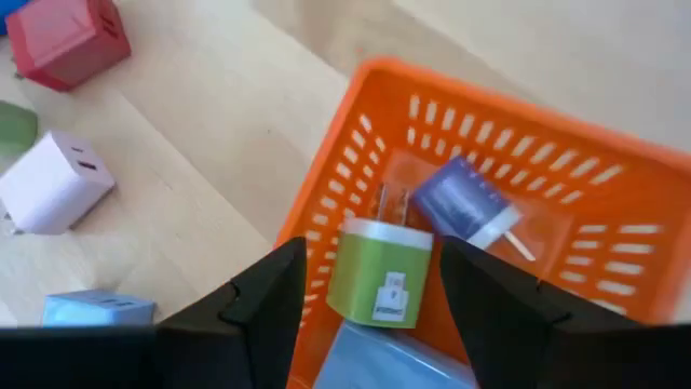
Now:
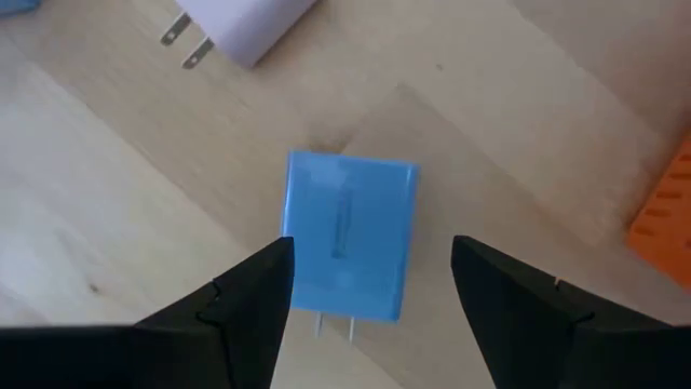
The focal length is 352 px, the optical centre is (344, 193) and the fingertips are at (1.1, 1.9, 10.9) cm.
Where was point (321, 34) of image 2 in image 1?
[113, 211]
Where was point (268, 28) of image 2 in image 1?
[64, 211]
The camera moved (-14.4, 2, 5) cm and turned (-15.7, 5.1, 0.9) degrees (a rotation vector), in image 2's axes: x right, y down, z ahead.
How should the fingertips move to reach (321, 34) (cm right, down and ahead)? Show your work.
In image 1: (113, 211)
Lens distortion: small
With the camera's turn undone = (113, 211) rotated by (15.7, -5.1, -0.9) degrees = (58, 115)
Shift in x = 58 - 321 = -263 px
Pixels from centre = 58 - 344 = -286 px
Depth = (focal length * move right - pixels from centre * move ahead) / shift = (352 * (-14.4) - (-286) * 5) / (-263) = (-5068.8 - (-1430)) / (-263) = -3638.8 / (-263) = 13.8 cm
Right of the camera = (x - centre x) * depth / focal length = (321 - 344) * 13.8 / 352 = -0.9 cm
Down from the camera = (y - centre y) * depth / focal length = (34 - 193) * 13.8 / 352 = -6.2 cm
From the fingertips = (right, down, depth) - fingertips = (-0.9, -6.2, 13.8) - (1.1, 1.9, 10.9) = (-2.0, -8.1, 2.9) cm
Would closing now pinch that exact spot? no
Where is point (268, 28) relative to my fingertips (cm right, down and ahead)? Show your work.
In image 1: (64, 211)
Lens distortion: small
With the camera's turn undone = (64, 211) rotated by (15.7, -5.1, -0.9) degrees = (1, 116)
Shift in x = 1 - 268 = -267 px
Pixels from centre = 1 - 344 = -343 px
Depth = (focal length * move right - pixels from centre * move ahead) / shift = (352 * (-14.4) - (-343) * 5) / (-267) = (-5068.8 - (-1715)) / (-267) = -3353.8 / (-267) = 12.6 cm
Right of the camera = (x - centre x) * depth / focal length = (268 - 344) * 12.6 / 352 = -2.7 cm
Down from the camera = (y - centre y) * depth / focal length = (28 - 193) * 12.6 / 352 = -5.9 cm
From the fingertips = (right, down, depth) - fingertips = (-2.7, -5.9, 12.6) - (1.1, 1.9, 10.9) = (-3.8, -7.8, 1.7) cm
Would closing now pinch that exact spot? no
